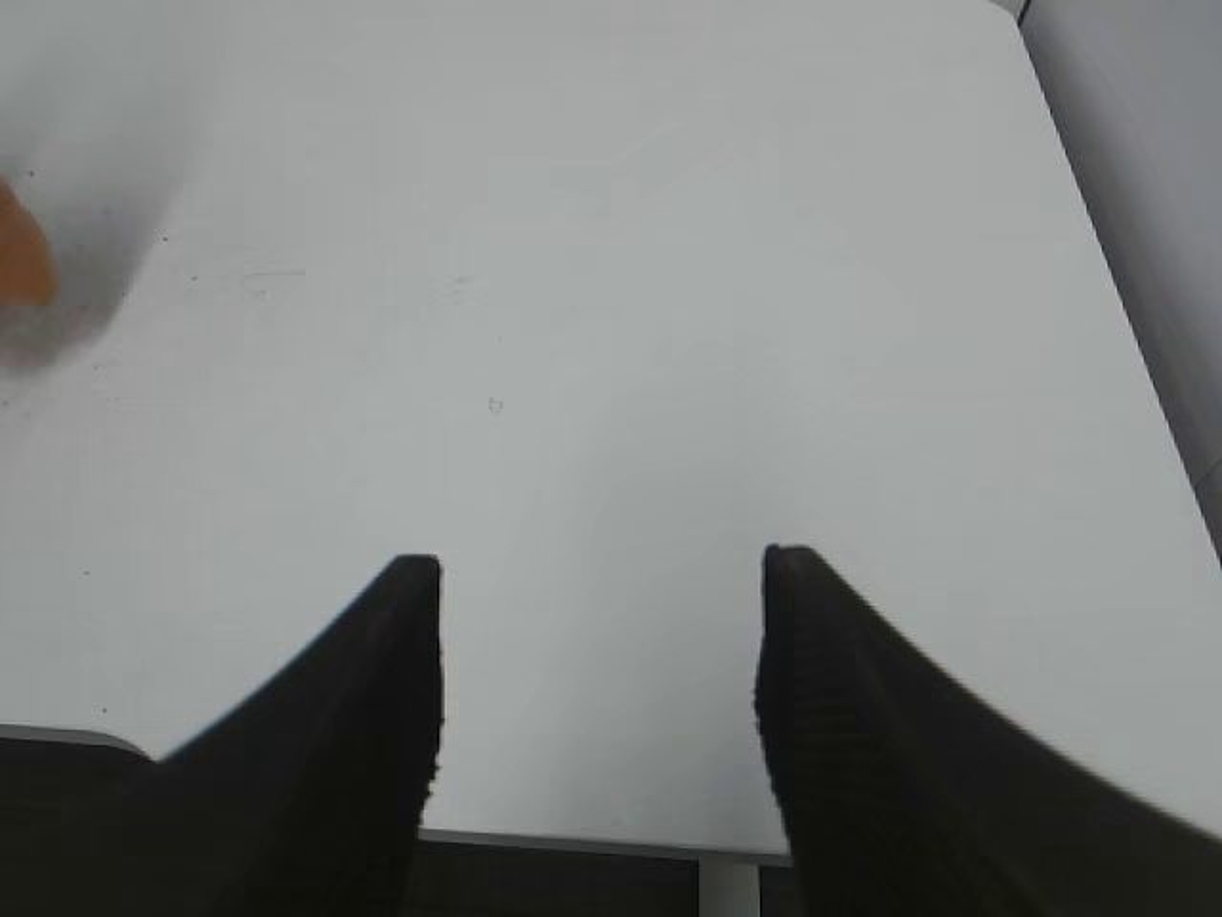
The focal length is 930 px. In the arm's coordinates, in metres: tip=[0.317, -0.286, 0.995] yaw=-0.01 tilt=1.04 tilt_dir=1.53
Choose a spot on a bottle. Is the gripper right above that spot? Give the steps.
Bottle: pixel (20, 247)
Going straight down, the gripper lands at: (562, 908)
Gap right in the image ≈ -0.232 m
Gap up in the image ≈ 0.248 m
Image right, in the arm's axes = (cos(yaw), sin(yaw)) = (cos(-0.01), sin(-0.01)) = (1.000, -0.010)
Image up, in the arm's axes = (-sin(yaw), cos(yaw)) = (0.010, 1.000)
Move = gap right × image right + gap up × image up = -0.232 × (1.000, -0.010) + 0.248 × (0.010, 1.000) = (-0.230, 0.250) m
Target = tip + move = (0.317, -0.286) + (-0.230, 0.250) = (0.087, -0.036) m
Distance to move = √((-0.230)² + 0.250²) = 0.340 m
Lined up (within 0.02 m)? 0.340 ≥ 0.02, so no
